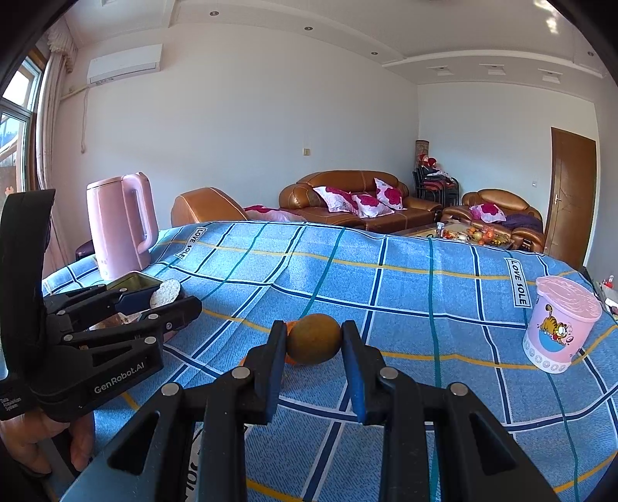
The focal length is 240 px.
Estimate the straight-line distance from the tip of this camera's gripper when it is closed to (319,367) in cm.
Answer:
9.9

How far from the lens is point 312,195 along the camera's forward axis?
2.405 metres

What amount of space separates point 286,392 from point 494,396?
192mm

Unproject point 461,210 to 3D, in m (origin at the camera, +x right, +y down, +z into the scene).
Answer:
(2.043, -0.763, 2.717)

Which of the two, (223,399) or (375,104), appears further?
(375,104)

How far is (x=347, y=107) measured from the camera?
2.724 meters

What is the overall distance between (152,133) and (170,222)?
932 millimetres

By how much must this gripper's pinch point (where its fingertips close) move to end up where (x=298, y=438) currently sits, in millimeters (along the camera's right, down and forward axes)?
(-11, 90, 11)

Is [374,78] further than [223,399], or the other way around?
[374,78]

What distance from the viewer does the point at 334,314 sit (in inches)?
11.11

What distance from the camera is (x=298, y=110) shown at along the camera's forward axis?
94.02 inches

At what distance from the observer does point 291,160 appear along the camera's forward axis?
256.1cm

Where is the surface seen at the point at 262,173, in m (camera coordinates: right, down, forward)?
(-0.544, -1.021, 2.430)

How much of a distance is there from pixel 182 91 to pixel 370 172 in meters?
2.566

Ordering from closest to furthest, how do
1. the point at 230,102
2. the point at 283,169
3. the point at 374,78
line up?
the point at 230,102 → the point at 283,169 → the point at 374,78

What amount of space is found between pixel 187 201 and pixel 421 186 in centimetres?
349.9

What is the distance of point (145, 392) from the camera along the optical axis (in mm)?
159

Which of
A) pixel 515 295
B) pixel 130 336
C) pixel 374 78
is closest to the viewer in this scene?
pixel 130 336

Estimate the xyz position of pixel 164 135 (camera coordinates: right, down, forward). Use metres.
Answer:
(-1.418, -1.252, 1.697)

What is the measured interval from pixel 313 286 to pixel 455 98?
15.087 feet

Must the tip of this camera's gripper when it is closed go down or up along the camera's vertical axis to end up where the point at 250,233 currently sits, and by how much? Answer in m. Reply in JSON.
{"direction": "up", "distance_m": 0.101}

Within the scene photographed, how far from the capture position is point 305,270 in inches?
13.94

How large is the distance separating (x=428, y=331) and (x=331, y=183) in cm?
260.9

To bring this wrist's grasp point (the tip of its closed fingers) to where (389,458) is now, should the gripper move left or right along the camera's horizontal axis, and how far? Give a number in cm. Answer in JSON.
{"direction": "right", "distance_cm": 1.8}

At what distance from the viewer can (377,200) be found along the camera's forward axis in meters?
2.598

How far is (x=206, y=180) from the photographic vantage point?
6.917ft

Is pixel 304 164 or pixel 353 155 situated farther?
pixel 353 155
